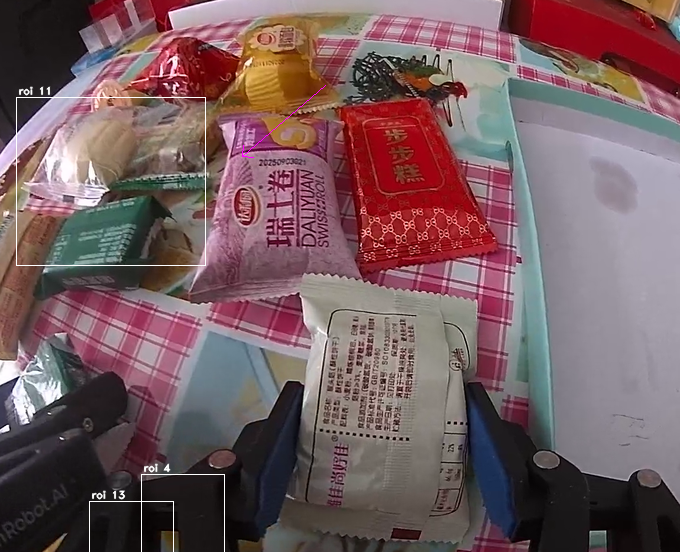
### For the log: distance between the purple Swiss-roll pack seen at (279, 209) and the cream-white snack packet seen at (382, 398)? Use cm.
7.7

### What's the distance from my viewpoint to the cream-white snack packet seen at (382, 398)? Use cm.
10.2

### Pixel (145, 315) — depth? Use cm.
15.3

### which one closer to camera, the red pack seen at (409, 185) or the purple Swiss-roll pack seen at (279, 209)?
purple Swiss-roll pack

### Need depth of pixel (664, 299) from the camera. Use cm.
12.3

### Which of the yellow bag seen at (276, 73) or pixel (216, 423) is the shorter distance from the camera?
pixel (216, 423)

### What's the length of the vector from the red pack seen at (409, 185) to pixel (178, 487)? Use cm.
14.9

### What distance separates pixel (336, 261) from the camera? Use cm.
13.4

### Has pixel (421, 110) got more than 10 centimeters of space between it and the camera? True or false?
True

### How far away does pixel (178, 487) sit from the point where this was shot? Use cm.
7.0

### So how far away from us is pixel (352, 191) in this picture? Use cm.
17.3

